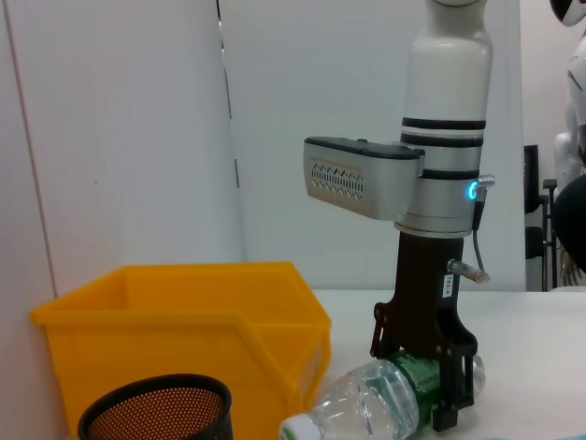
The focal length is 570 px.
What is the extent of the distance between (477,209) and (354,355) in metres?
0.254

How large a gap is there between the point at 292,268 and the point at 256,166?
1.099 ft

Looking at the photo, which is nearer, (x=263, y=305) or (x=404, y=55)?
(x=263, y=305)

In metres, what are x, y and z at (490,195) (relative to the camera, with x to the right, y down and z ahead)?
(0.261, -0.033, 0.761)

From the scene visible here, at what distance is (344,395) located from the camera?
1.379ft

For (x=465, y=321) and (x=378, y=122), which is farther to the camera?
(x=378, y=122)

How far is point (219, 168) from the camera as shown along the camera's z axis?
807 millimetres

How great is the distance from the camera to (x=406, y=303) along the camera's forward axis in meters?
0.451

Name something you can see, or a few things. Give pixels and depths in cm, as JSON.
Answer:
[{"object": "pen holder", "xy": [154, 413], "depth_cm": 35.4}, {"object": "bottle", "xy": [369, 409], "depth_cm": 41.3}]

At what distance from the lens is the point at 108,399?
1.108 ft

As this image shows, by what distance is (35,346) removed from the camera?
472 mm

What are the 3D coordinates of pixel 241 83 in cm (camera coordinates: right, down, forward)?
(-7.4, -19.7, 82.5)

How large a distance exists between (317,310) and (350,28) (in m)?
0.412

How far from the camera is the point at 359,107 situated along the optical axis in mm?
785

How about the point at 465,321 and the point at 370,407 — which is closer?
the point at 370,407

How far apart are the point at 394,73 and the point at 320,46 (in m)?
0.109

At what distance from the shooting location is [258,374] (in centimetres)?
42.4

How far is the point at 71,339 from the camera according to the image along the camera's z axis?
45.4cm
